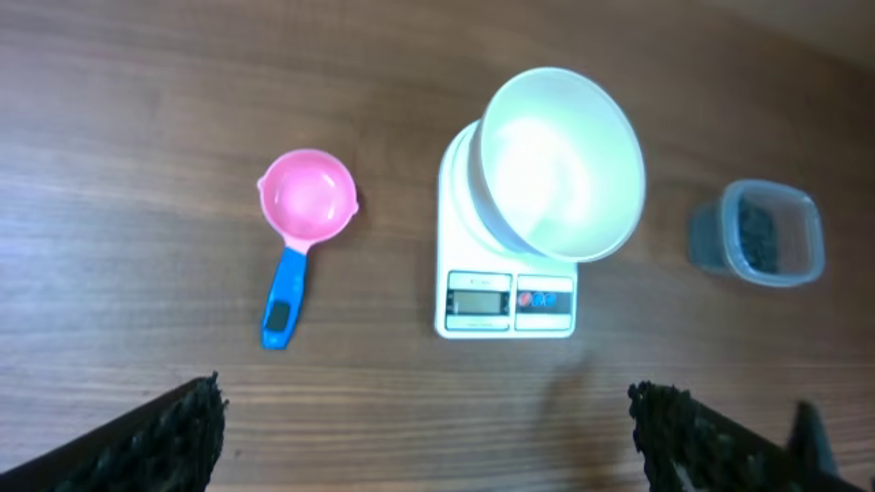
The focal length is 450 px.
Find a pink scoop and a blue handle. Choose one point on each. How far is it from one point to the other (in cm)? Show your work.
Pink scoop: pixel (305, 183), depth ~ 38.0 cm
Blue handle: pixel (287, 289), depth ~ 35.3 cm
Offset in the image plane ~ 8.8 cm
Depth offset = 38.0 - 35.3 = 2.7 cm
Total distance = sqrt(offset in the image plane**2 + depth offset**2) = sqrt(8.8**2 + 2.7**2) = 9.2 cm
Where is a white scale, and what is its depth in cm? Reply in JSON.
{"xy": [506, 293], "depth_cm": 42.7}
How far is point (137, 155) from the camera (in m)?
0.35
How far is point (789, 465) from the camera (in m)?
0.06
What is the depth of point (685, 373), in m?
0.53
